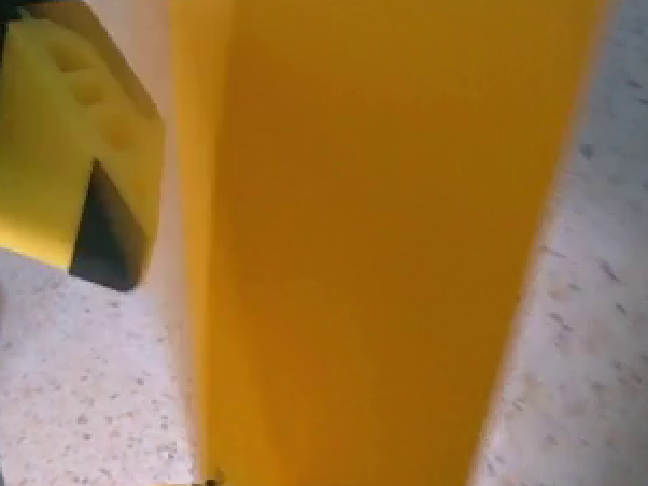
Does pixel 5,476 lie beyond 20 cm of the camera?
Yes
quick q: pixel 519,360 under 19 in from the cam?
Yes
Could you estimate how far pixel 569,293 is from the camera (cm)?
Around 21.9 cm
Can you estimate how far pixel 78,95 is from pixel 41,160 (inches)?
Around 0.6 in
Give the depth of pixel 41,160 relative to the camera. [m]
Around 0.176 m
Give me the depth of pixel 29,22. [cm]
Around 17.7 cm
